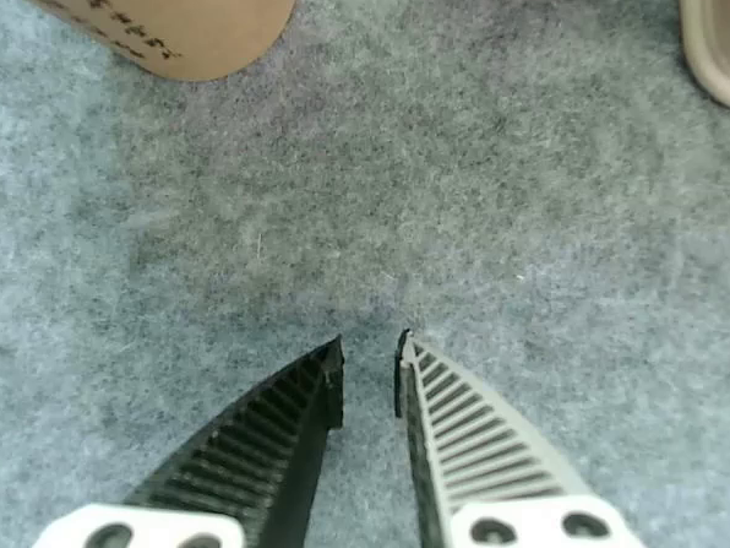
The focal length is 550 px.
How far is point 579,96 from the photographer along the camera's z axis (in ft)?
0.42

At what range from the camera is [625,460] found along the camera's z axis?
0.409 ft

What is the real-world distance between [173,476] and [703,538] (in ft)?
0.37

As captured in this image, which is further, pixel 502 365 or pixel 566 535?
pixel 502 365

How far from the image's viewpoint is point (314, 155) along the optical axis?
0.445 feet

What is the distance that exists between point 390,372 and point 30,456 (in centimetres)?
9.5

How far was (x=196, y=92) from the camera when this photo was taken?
0.14 m

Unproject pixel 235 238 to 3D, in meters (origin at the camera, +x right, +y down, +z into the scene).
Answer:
(-0.032, -0.009, 0.137)

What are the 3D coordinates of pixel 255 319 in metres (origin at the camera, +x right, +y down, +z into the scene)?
(-0.027, 0.011, 0.136)

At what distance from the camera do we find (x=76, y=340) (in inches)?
5.56

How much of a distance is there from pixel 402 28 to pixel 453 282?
0.06 meters

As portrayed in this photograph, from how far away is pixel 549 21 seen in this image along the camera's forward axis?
0.427 feet

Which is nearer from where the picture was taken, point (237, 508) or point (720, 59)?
point (237, 508)

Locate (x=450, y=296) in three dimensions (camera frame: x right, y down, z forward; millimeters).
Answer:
(20, 5, 131)

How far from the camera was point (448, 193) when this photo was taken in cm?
13.1

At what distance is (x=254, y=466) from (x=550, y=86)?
0.343 ft

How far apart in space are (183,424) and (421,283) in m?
0.07

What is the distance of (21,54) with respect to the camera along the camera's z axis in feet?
0.48

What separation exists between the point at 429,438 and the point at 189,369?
7.0 centimetres

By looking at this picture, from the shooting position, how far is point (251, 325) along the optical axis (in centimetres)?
13.6

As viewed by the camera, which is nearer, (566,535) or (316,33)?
(566,535)
